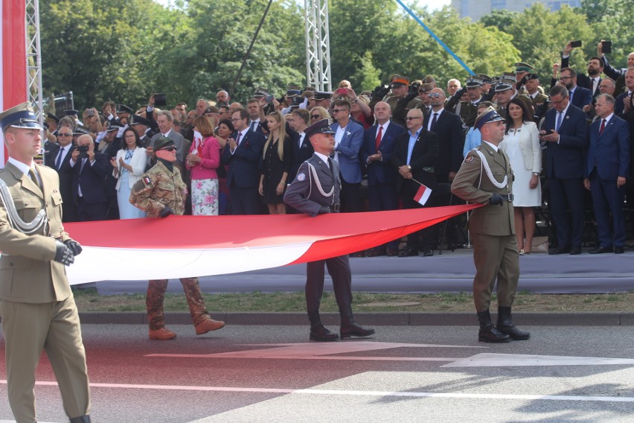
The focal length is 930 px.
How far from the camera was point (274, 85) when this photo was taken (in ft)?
151

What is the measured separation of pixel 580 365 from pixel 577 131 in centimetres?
485

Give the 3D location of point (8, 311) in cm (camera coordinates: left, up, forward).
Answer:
(188, -61, 565)

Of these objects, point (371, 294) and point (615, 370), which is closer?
point (615, 370)

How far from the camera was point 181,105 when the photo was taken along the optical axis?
1795 cm

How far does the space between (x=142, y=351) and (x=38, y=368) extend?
3.50 feet

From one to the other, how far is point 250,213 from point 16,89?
399cm

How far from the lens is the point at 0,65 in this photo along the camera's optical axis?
10375mm

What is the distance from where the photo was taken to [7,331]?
5.69 m

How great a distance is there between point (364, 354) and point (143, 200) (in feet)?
9.46

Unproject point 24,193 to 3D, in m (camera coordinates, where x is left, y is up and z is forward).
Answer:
(1.79, 0.11, 5.67)

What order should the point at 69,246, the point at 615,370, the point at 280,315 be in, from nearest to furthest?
the point at 69,246, the point at 615,370, the point at 280,315

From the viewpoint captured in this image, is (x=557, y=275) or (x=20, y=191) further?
(x=557, y=275)

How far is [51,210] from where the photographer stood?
5824 millimetres

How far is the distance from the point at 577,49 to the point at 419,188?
190ft

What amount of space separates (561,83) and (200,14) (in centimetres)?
3778

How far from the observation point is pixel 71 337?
5699 mm

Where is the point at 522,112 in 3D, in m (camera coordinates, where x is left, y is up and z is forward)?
(-2.64, 1.27, 11.93)

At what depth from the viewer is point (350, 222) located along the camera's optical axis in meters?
9.14

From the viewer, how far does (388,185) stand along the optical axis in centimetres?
1275

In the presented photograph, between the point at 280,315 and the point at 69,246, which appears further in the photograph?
the point at 280,315

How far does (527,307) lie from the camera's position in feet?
34.3

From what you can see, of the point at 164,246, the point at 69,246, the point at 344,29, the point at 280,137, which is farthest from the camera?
the point at 344,29
